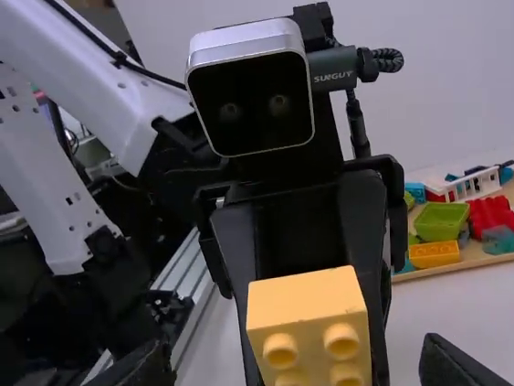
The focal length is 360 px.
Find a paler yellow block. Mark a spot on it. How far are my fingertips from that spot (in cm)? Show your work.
Where the fingertips would meet: at (295, 355), depth ≈ 9.5 cm
Paler yellow block: at (307, 328), depth ≈ 9.1 cm
Forward = object depth − fingertip depth = 9.1 − 9.5 = -0.4 cm
Right of the fingertips ≈ 0.3 cm
Down from the fingertips ≈ -0.8 cm
Total distance = √(forward² + right² + down²) = √((-0.4)² + 0.3² + (-0.8)²) = 0.9 cm
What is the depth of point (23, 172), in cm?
31.6
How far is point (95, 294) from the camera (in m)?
0.367
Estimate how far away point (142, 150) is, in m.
0.253
